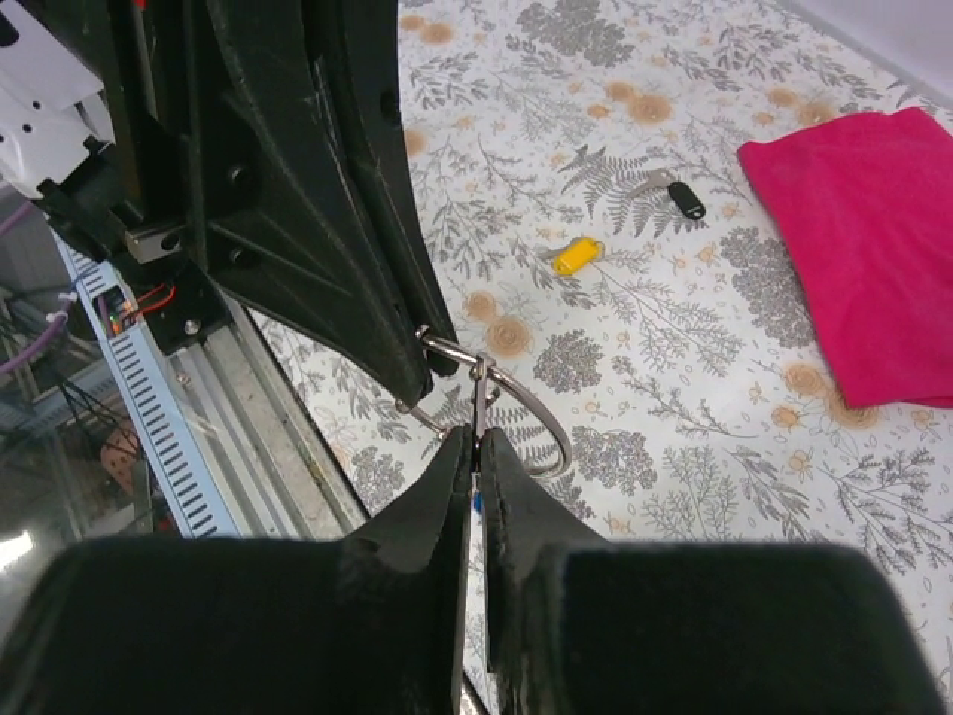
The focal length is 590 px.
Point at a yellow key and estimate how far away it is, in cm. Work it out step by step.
Location: (584, 252)
Endpoints: (554, 269), (599, 242)
Size in the image = sqrt((599 - 554)^2 + (269 - 242)^2) = 52 px
Actual size ≈ 5.1 cm
Distance from the camera = focal length * actual size / size in the image = 590 * 5.1 / 52 = 57.9 cm
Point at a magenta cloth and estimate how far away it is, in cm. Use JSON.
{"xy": [855, 186], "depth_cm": 53.1}
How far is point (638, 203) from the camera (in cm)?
57.2
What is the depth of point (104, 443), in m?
0.629
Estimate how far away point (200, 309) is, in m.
0.547
